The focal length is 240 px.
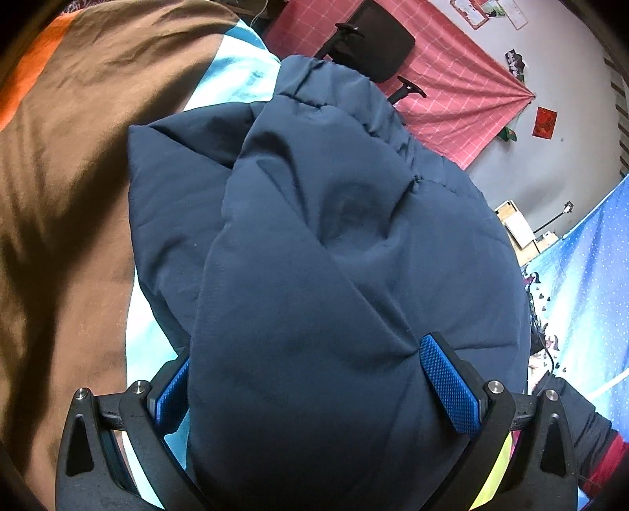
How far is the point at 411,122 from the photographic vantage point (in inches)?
56.41

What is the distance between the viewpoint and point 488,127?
1.342m

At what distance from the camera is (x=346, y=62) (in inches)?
38.99

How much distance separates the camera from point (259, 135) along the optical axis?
134 mm

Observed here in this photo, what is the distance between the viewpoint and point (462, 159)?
1607 mm

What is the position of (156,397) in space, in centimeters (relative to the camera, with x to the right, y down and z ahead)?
(-5.2, 4.4, 5.8)

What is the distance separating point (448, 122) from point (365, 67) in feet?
2.690

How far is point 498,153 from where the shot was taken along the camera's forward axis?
1520 mm

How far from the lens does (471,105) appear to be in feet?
4.011

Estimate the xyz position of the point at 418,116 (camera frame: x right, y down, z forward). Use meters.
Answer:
(0.734, -1.055, 1.382)

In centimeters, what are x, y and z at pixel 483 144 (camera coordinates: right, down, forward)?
(137.8, -98.3, 145.0)

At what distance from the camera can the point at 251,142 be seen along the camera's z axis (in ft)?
0.441

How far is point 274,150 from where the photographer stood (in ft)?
0.449
